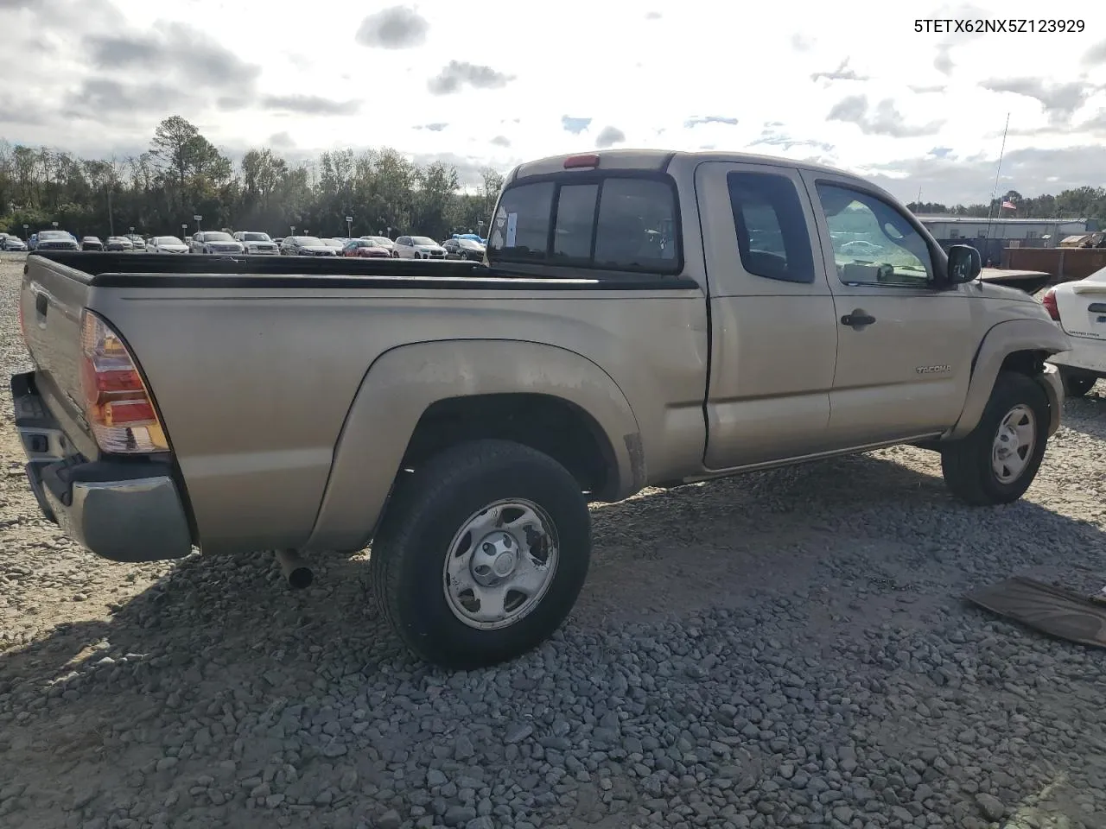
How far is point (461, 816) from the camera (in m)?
2.514
